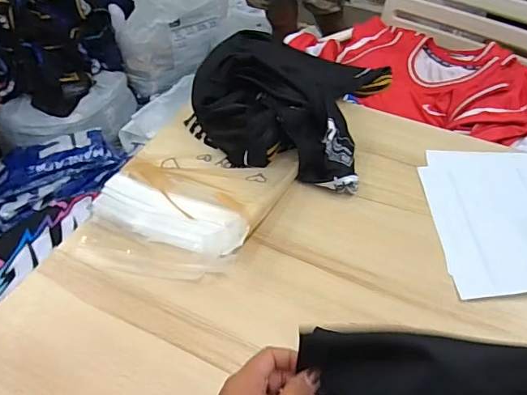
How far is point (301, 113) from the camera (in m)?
0.63
